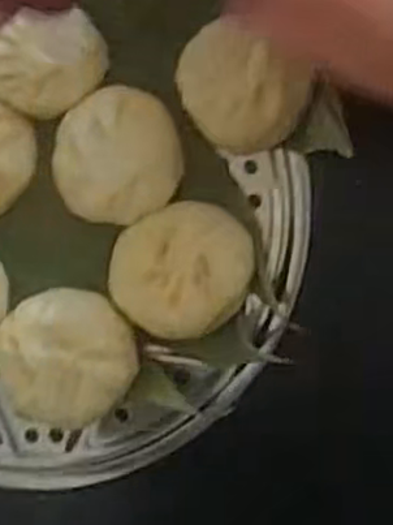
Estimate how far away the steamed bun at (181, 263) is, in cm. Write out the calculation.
Edge pixels: (108, 271), (254, 271)
Physical size: about 7.9 cm
Apparent size = 254 - 108 = 146 px
Focal length: about 830 px
Distance = focal length * physical size / apparent size = 830 * 7.9 / 146 = 44.9 cm
